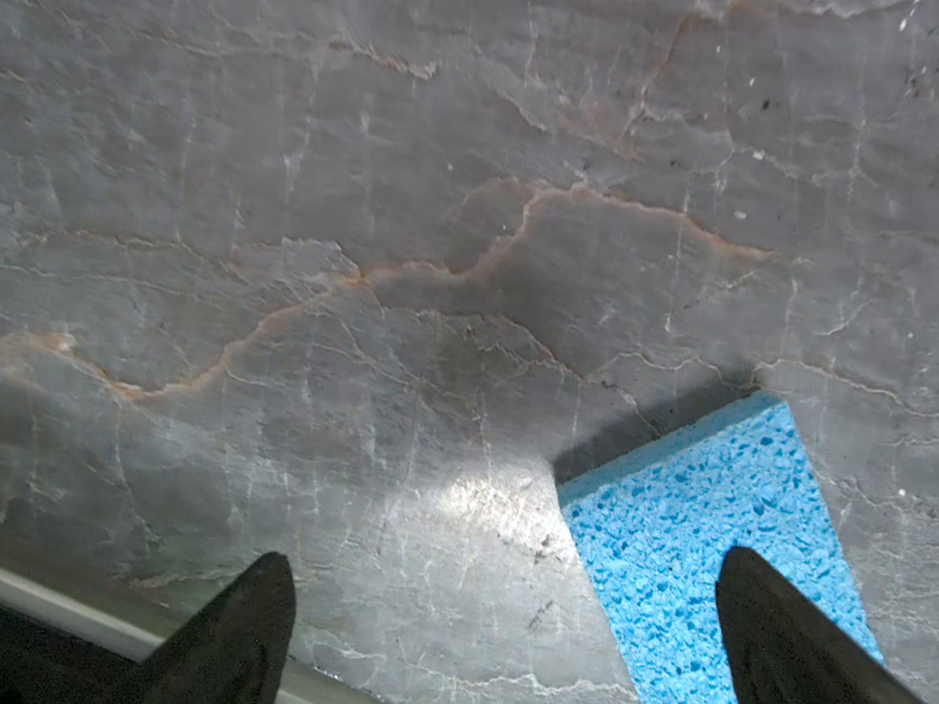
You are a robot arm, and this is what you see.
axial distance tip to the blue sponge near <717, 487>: 4.8 cm
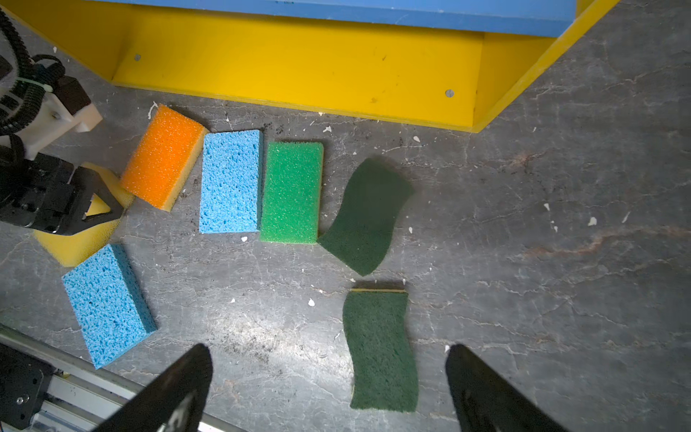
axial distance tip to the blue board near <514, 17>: 12.8 cm
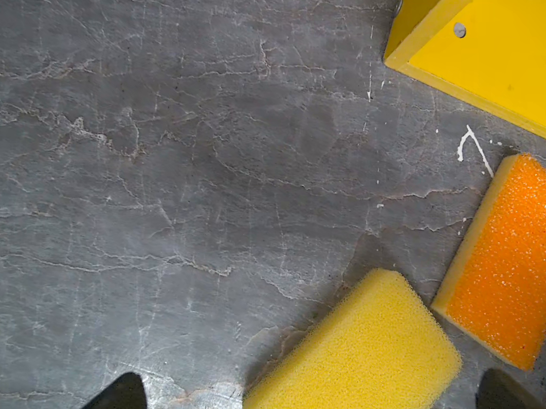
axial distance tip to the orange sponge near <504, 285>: 11.0 cm
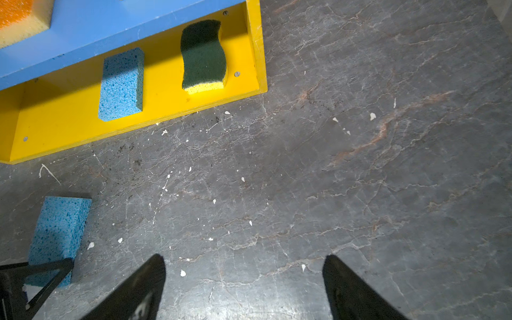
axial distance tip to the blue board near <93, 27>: 15.2 cm
